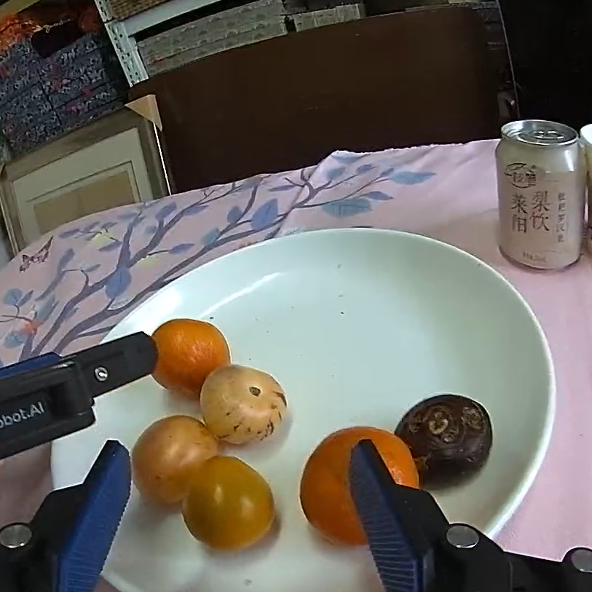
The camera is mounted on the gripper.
<question>Is the breadth of the speckled tan fruit at (243, 403) smaller than 3 inches?
A) Yes
B) No</question>
<answer>A) Yes</answer>
<question>Which is closer to the camera if you compare the pink can and the dark wrinkled fruit at (445, 440)?
A) the pink can
B) the dark wrinkled fruit</question>
<answer>B) the dark wrinkled fruit</answer>
<question>The speckled tan fruit at (243, 403) — depth?
A) 3.7 inches
B) 7.9 inches
C) 17.0 inches</question>
<answer>B) 7.9 inches</answer>
<question>Give the depth of the paler round fruit at (172, 458) relative to the camera.
A) 4.5 inches
B) 7.6 inches
C) 12.8 inches</question>
<answer>B) 7.6 inches</answer>
<question>Let me check the distance from the dark wrinkled fruit at (445, 440) to the paler round fruit at (172, 458).
A) 4.6 inches
B) 6.8 inches</question>
<answer>A) 4.6 inches</answer>
